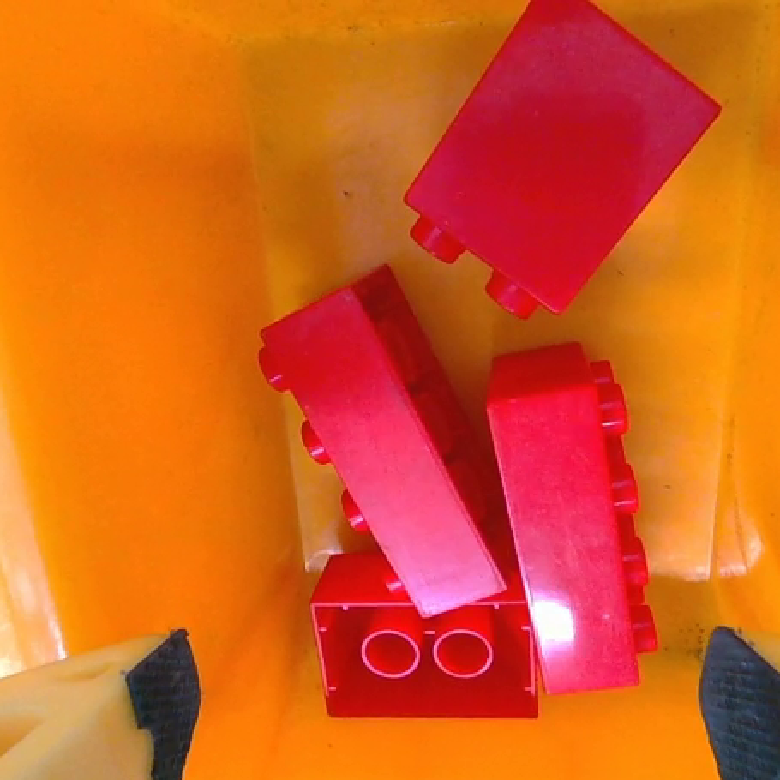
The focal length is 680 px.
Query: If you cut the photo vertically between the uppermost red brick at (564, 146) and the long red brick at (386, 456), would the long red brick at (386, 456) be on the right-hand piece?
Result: no
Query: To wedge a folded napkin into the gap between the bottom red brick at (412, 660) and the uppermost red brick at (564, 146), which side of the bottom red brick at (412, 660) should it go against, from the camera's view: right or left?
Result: right
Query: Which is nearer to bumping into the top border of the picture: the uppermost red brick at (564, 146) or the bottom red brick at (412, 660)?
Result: the uppermost red brick
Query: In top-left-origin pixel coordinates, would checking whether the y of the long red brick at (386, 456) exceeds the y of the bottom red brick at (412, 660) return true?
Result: no
